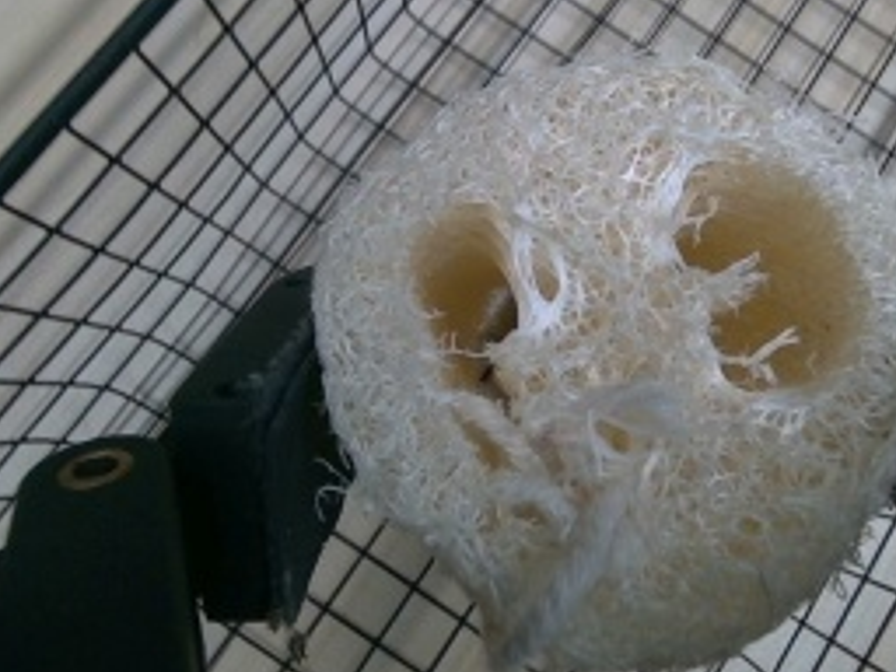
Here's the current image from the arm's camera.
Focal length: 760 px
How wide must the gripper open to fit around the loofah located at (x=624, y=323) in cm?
4.9 centimeters
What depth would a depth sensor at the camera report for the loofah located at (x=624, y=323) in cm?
6.2 centimeters
